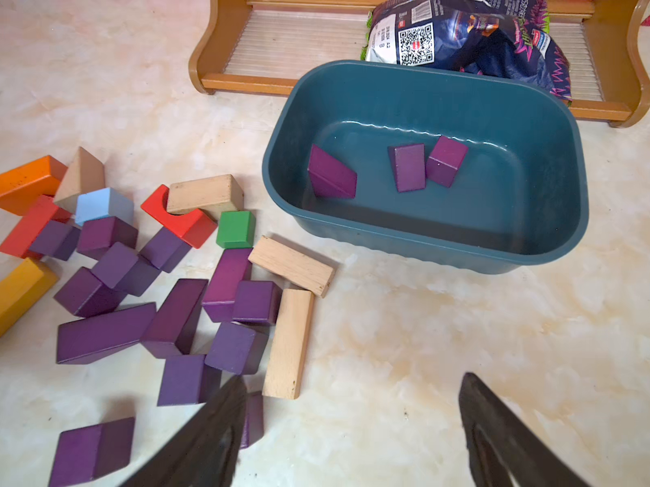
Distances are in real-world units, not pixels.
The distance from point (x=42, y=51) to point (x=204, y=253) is 44.3 centimeters.
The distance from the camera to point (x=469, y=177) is 26.8 centimeters.
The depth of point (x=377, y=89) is 27.0 centimeters.
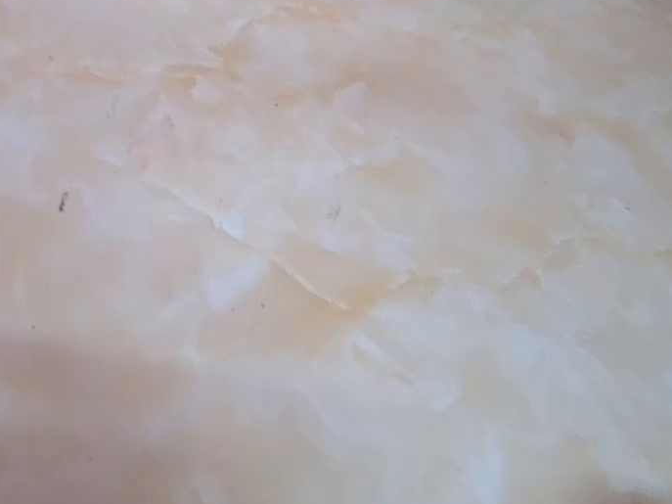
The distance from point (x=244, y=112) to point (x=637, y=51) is 19.3 centimeters.
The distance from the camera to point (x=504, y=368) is 22.5 centimeters.
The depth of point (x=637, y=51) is 34.9 centimeters.
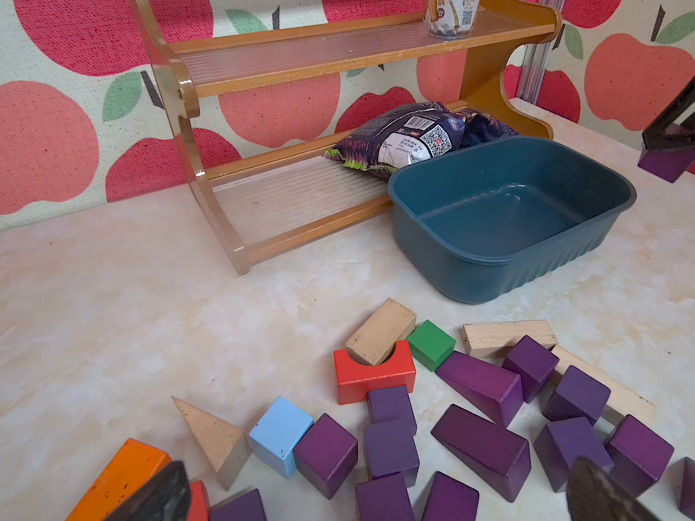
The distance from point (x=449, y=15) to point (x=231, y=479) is 46.9 centimeters.
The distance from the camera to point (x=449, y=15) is 42.0 centimeters.
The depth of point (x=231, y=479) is 24.0 centimeters.
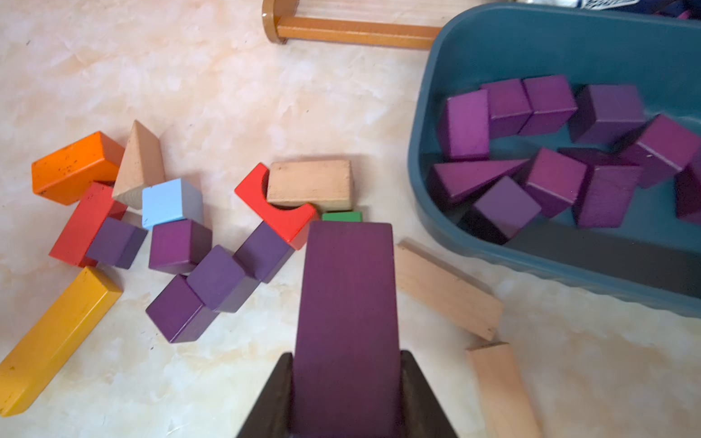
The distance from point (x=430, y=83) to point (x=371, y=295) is 14.5 centimeters.
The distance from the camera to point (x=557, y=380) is 19.7 centimeters.
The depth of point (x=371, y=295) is 9.3 centimeters.
